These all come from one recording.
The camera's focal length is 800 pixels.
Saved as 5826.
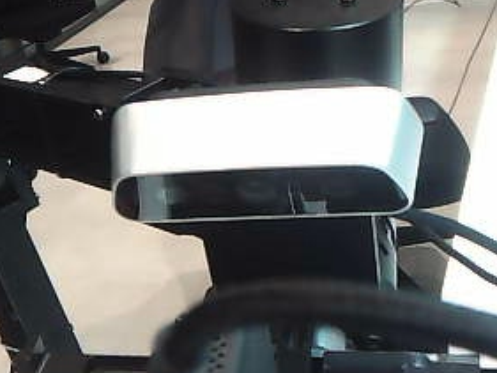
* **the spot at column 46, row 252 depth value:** 9 ft.
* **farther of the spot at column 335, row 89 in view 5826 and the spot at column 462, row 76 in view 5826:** The spot at column 462, row 76 in view 5826.
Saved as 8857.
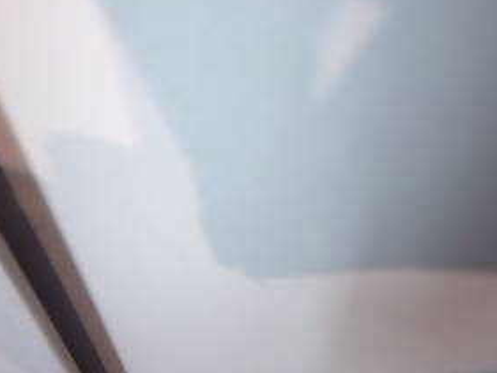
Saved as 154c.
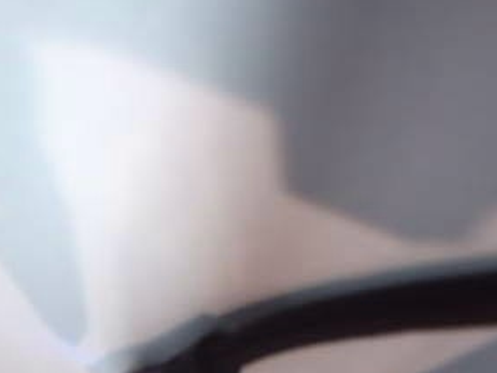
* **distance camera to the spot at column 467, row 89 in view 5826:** 10 ft.
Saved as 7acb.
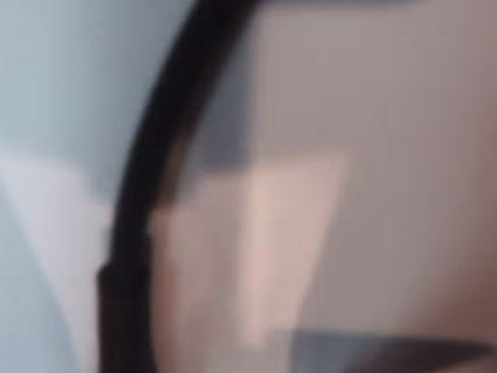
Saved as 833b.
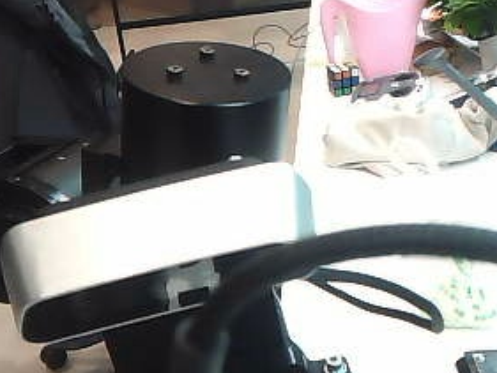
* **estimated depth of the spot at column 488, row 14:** 5 ft.
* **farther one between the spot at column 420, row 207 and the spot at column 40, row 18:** The spot at column 40, row 18.
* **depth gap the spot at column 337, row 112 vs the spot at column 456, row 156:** 1 ft.
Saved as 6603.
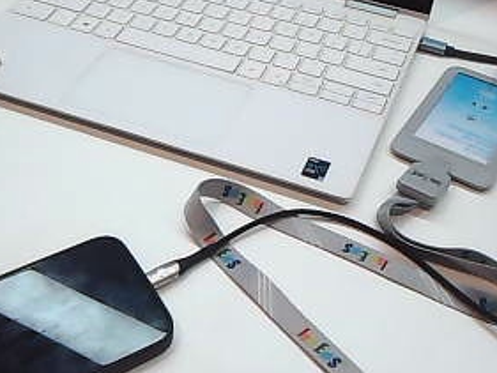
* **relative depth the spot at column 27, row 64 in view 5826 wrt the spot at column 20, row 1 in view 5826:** -12 ft.
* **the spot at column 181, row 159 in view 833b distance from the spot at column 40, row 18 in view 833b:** 4 ft.
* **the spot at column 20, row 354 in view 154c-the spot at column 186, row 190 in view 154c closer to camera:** The spot at column 186, row 190 in view 154c.
